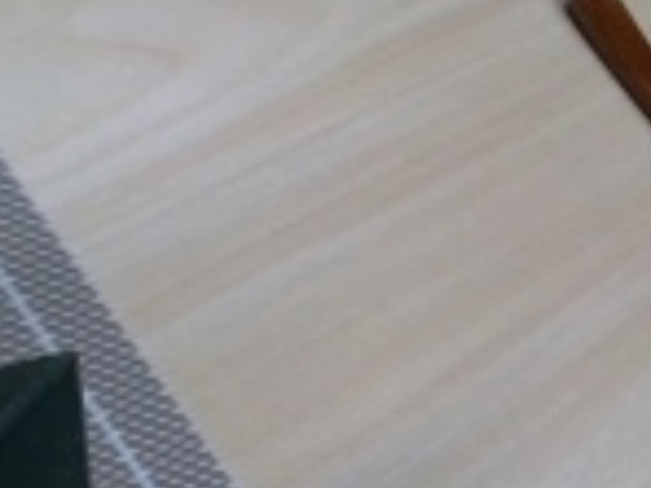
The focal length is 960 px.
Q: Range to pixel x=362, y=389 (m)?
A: 0.18
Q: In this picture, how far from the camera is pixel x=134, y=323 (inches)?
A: 7
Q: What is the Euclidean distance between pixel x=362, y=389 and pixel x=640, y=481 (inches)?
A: 3
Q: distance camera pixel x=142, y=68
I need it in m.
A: 0.20
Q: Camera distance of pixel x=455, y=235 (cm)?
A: 21
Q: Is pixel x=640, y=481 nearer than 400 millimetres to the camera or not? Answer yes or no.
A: yes
